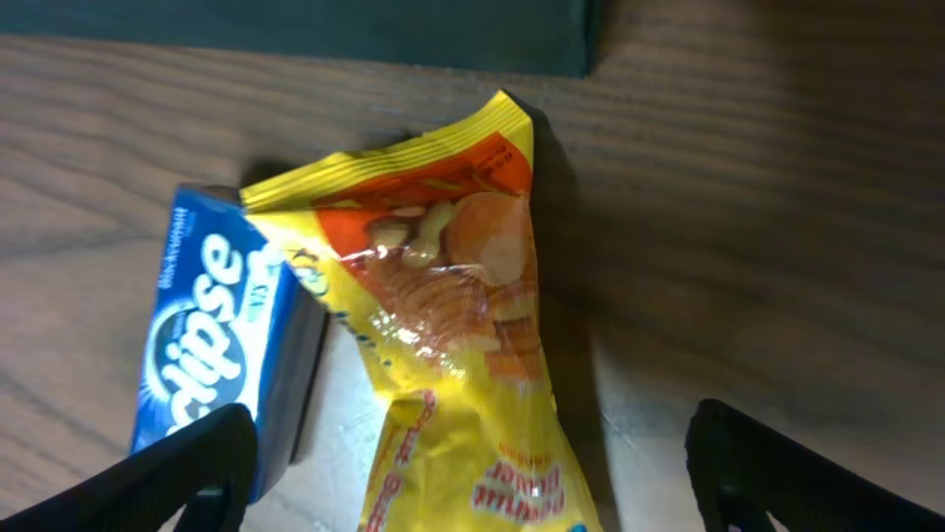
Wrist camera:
Q: With this view, which vertical direction should the gripper go to line up with the dark blue snack packet @ (238, 322)?
A: Up
Q: So in this shot, is the yellow-orange peanut packet @ (399, 222) right or left of the dark blue snack packet @ (238, 322)?
A: Right
Q: Considering only the vertical axis of the image, is the yellow-orange peanut packet @ (399, 222) down or up from the dark blue snack packet @ (238, 322)?
A: Up
Q: Is a 0.04 m forward movement of the gripper going to undershoot the dark blue snack packet @ (238, 322) with the fingertips? Yes or no?
A: No
